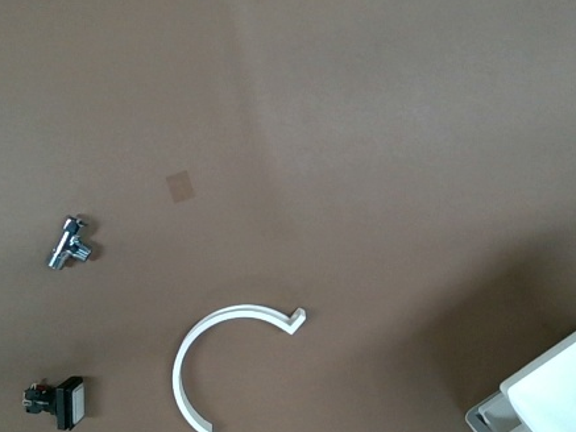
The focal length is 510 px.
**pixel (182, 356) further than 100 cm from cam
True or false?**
false

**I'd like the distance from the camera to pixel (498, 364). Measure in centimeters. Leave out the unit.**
60.6

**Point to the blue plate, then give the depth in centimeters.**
no blue plate visible

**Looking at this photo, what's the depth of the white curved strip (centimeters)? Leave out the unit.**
55.6

